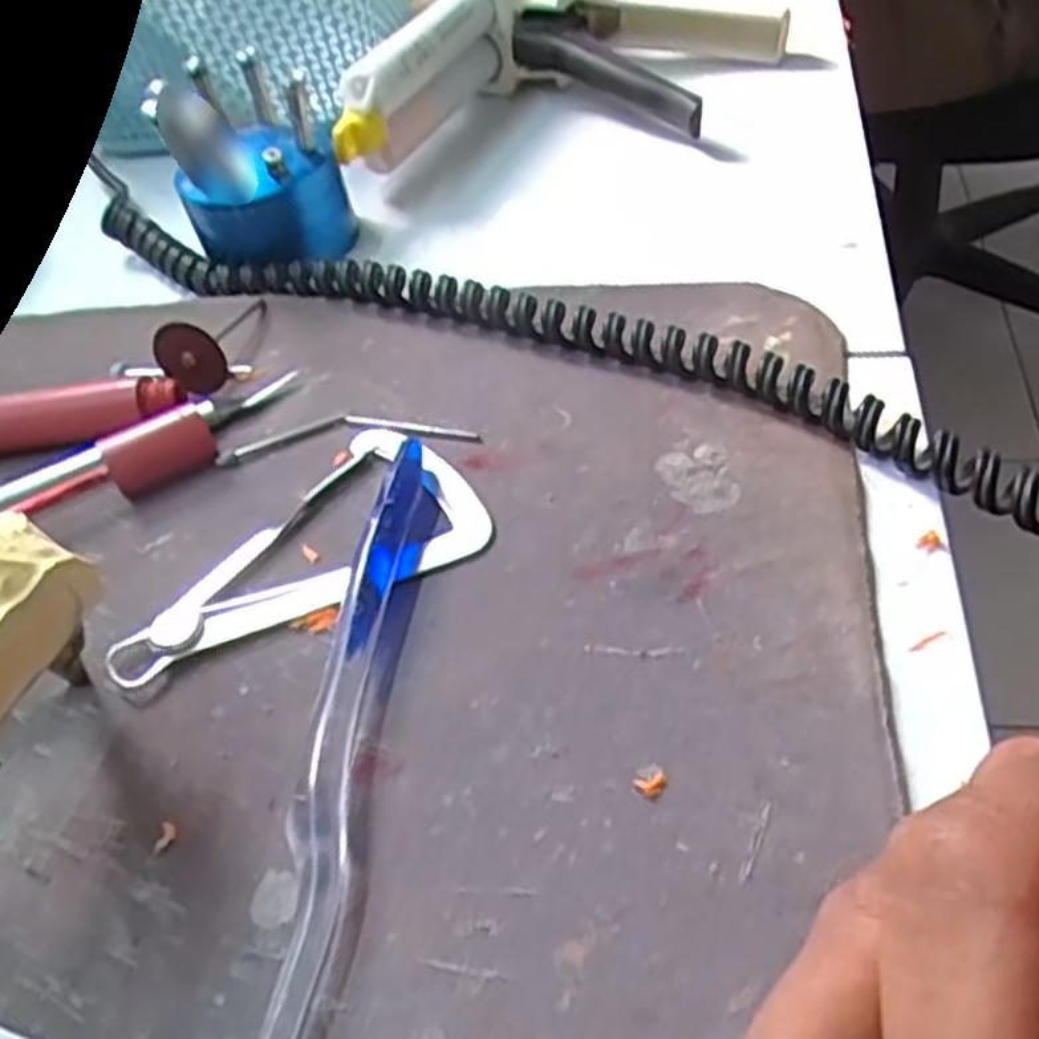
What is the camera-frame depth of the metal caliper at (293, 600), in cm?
26.3
